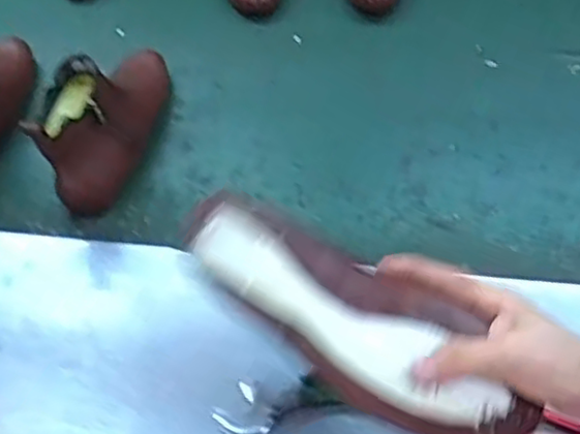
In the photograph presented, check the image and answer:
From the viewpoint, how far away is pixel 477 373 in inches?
16.11

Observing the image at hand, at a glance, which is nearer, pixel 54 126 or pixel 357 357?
pixel 357 357

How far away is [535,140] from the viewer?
79.4 cm

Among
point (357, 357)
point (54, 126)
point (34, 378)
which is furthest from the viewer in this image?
point (54, 126)

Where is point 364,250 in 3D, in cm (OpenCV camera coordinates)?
(8.1, 3.5, 73.5)

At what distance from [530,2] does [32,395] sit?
80.7cm

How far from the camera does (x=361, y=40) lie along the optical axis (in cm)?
93.5

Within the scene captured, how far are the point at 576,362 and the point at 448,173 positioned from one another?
40.9 centimetres

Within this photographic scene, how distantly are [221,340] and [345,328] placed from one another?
0.247 meters

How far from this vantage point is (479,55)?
2.937 ft

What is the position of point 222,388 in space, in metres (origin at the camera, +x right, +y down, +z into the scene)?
(-0.058, 0.152, 0.631)

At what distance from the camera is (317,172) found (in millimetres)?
802

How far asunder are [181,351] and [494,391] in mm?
334

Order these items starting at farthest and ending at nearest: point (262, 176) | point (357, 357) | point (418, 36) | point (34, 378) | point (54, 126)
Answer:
point (418, 36), point (262, 176), point (54, 126), point (34, 378), point (357, 357)

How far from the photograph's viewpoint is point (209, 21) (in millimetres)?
989

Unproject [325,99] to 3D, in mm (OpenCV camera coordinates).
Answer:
(46, -150, 866)

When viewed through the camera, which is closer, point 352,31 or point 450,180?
point 450,180

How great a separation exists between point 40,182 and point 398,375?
566 millimetres

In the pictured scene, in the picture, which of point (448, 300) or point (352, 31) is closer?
point (448, 300)

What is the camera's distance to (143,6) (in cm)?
101.9

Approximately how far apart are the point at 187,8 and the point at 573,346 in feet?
2.558

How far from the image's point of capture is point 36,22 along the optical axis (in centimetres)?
102.6

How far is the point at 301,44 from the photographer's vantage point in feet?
3.049
